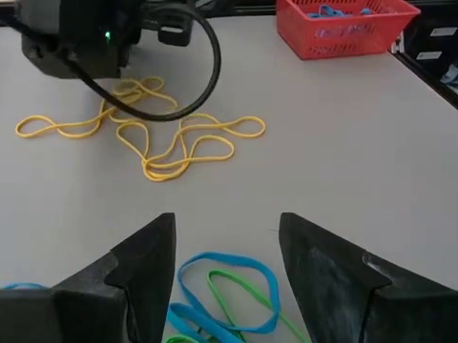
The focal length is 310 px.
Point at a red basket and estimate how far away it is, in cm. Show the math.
Position in the image: (352, 34)
Endpoints: (278, 29), (403, 29)
Size in pixels = 403 - 278 = 125 px
Actual size ≈ 15.7 cm
Distance = focal length * actual size / size in pixels = 310 * 15.7 / 125 = 38.9 cm
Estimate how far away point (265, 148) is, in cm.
28.6
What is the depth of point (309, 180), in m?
0.261
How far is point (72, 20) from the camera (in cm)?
19.7
